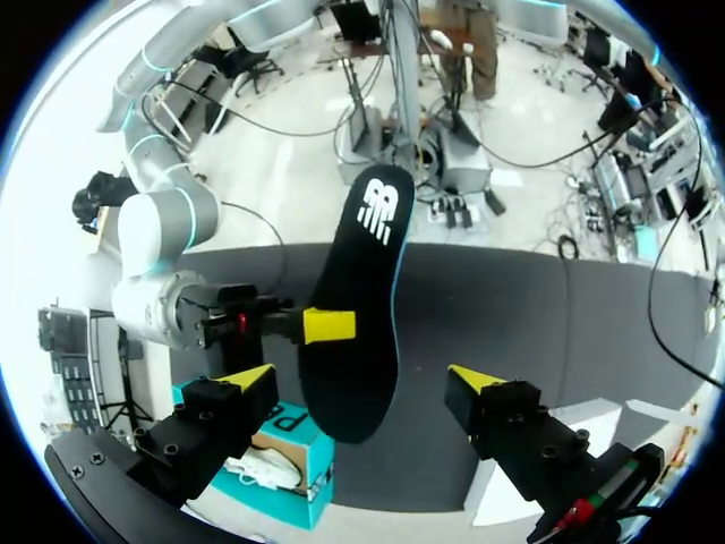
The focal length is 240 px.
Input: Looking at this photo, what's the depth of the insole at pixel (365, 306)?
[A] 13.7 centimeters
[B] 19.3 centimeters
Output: [B] 19.3 centimeters
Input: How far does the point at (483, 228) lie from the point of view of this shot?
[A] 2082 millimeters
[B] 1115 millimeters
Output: [B] 1115 millimeters
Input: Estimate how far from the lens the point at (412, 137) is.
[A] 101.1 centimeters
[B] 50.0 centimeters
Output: [A] 101.1 centimeters
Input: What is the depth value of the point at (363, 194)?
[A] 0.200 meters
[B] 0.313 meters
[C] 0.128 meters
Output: [A] 0.200 meters
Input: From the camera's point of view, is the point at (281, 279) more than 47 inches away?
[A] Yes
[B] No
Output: [B] No
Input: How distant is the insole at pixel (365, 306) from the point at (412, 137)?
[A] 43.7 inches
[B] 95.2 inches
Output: [A] 43.7 inches
